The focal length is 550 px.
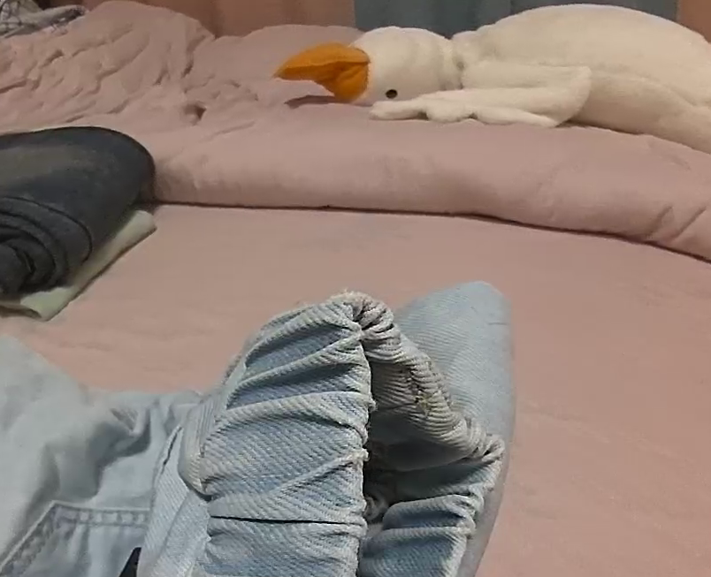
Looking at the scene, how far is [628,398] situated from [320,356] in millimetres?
241

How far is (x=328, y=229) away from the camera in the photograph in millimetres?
451

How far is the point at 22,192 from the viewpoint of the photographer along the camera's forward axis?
362 millimetres

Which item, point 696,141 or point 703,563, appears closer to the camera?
point 703,563

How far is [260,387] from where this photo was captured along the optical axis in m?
0.087

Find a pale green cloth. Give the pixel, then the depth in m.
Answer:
(73, 275), 0.381 m

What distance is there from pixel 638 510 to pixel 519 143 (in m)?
0.352

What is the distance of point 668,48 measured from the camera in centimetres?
54.0

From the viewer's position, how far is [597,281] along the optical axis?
37.2 cm

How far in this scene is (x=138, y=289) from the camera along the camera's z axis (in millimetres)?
381

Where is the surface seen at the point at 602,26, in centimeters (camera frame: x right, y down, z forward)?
(30.4, -33.6, 56.8)

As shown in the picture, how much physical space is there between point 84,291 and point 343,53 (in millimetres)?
415

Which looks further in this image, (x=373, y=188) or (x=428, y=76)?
(x=428, y=76)

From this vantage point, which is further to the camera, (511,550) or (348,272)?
(348,272)

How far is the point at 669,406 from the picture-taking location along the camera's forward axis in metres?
0.259

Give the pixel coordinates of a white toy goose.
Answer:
(569, 72)

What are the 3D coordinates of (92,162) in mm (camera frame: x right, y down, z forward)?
(-214, -117, 417)

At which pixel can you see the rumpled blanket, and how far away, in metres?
(462, 186), 0.448 metres

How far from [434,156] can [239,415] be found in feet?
1.336

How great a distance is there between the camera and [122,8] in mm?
1006
